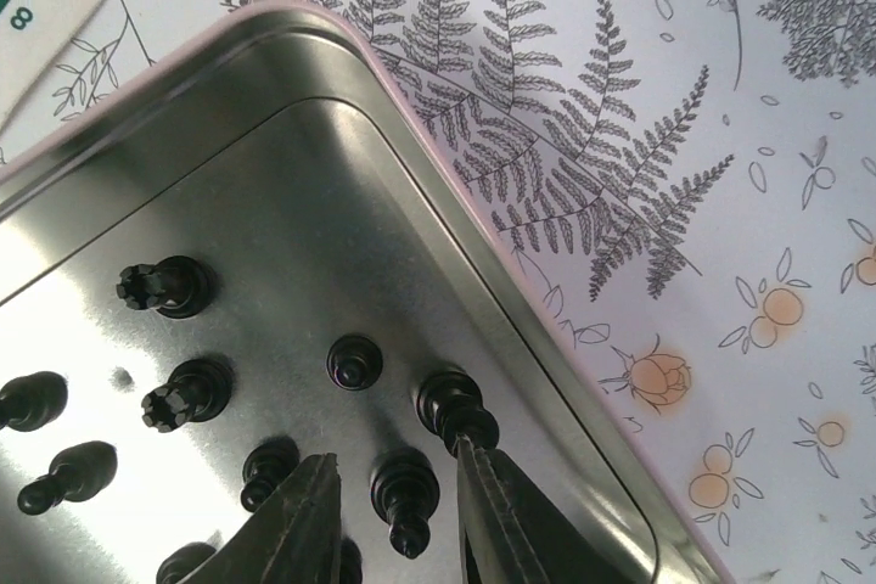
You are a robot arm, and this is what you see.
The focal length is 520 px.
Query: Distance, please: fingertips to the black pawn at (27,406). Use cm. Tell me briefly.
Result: The Euclidean distance from the gripper fingertips to the black pawn at (27,406) is 10.9cm.
